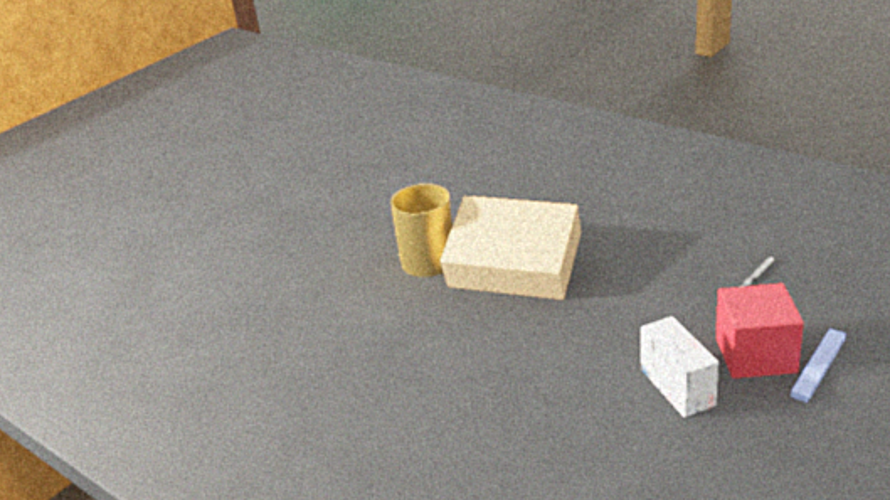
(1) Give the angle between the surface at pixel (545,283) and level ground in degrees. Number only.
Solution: 74
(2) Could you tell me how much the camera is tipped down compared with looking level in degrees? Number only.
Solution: 33
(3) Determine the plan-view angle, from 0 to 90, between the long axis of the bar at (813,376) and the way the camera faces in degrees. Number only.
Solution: 41
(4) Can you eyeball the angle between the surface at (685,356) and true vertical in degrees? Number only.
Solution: 89
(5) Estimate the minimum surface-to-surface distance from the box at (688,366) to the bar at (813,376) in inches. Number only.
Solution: 2.3
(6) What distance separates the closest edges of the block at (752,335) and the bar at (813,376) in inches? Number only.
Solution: 0.2
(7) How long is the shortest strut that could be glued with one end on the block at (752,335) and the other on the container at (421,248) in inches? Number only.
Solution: 10.5
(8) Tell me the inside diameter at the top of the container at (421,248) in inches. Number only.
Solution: 2.1
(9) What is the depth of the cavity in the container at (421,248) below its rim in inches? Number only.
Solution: 2.7
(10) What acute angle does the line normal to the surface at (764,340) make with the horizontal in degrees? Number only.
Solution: 0
